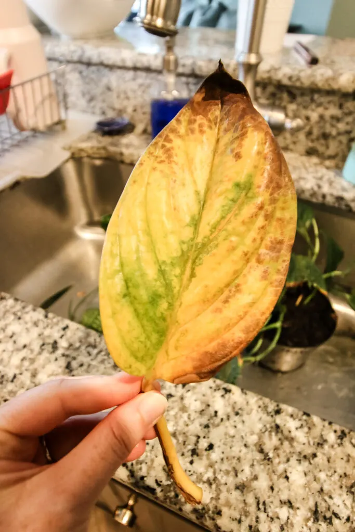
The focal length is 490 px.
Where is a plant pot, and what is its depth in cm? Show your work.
Position in the image: (286, 358)
Edge pixels: (260, 363), (317, 346)
Apparent span = √((317 − 260)² + (363 − 346)²) = 59 px
Actual span ≈ 6.7 cm
Distance = focal length × actual span ÷ apparent span = 490 × 6.7 ÷ 59 = 55.6 cm
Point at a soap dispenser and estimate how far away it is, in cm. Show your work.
Position in the image: (168, 92)
Edge pixels: (154, 137), (174, 36)
Apparent span = √((174 − 154)² + (137 − 36)²) = 103 px
Actual span ≈ 13.7 cm
Distance = focal length × actual span ÷ apparent span = 490 × 13.7 ÷ 103 = 65.2 cm
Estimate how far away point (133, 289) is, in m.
0.289
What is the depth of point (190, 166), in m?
0.285
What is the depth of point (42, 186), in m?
0.665
